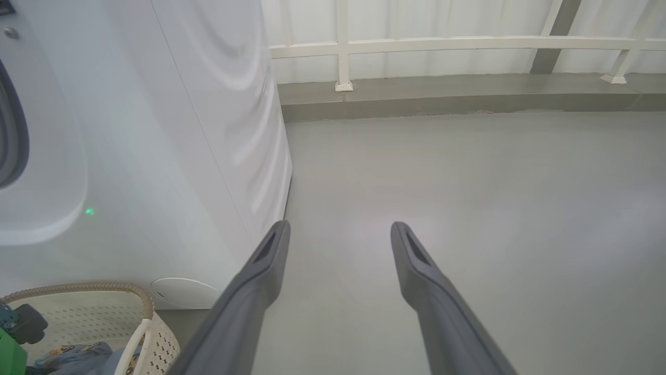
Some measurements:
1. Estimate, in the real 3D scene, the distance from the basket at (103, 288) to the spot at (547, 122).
132.1 centimeters.
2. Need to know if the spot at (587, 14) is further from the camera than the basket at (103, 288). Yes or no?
Yes.
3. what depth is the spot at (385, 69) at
112.6 centimeters.
